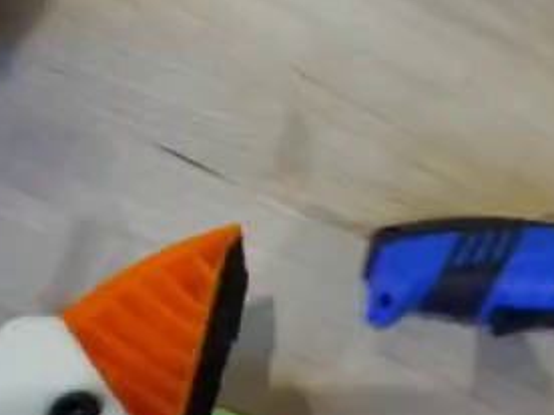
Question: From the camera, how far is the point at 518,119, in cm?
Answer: I'd say 36.8 cm.

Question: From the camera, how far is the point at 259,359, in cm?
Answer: I'd say 32.2 cm.

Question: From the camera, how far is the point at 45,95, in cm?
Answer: I'd say 34.6 cm.

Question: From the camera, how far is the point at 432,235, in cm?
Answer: I'd say 30.6 cm.

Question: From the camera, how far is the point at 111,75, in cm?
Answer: I'd say 35.2 cm.

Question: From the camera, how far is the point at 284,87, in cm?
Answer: I'd say 35.9 cm.

